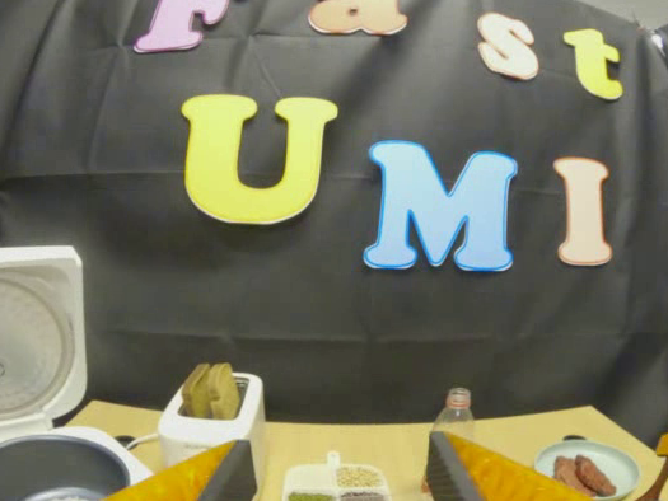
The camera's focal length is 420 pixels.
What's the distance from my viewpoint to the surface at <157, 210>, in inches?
33.9 in
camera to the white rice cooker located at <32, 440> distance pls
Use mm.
366 mm
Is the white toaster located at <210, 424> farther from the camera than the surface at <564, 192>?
nope
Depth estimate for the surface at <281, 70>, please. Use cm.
89.2 cm
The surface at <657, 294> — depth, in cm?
82.9 cm
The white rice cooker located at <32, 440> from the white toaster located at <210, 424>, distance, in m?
0.264 m
